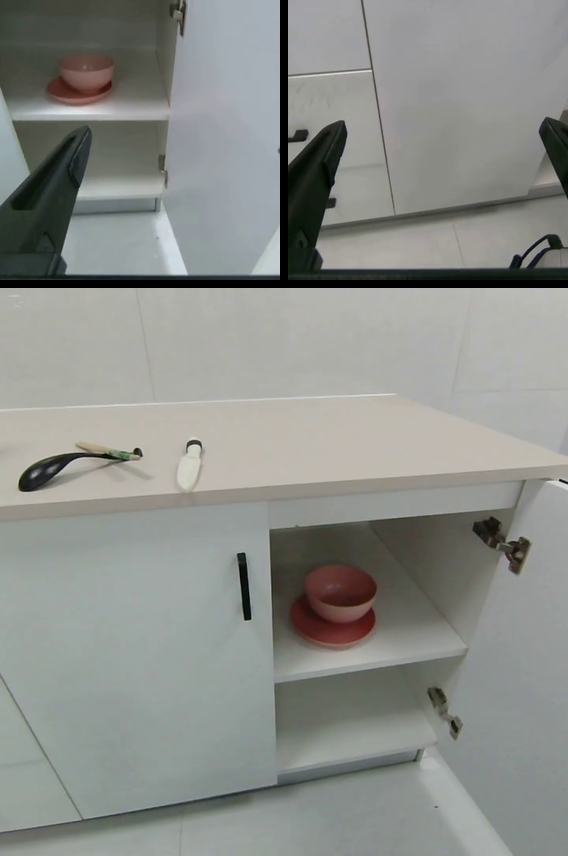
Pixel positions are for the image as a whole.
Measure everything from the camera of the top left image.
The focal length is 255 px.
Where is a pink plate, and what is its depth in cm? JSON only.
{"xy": [78, 93], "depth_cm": 62.5}
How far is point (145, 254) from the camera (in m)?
0.73
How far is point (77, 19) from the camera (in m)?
0.86
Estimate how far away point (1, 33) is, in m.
0.84
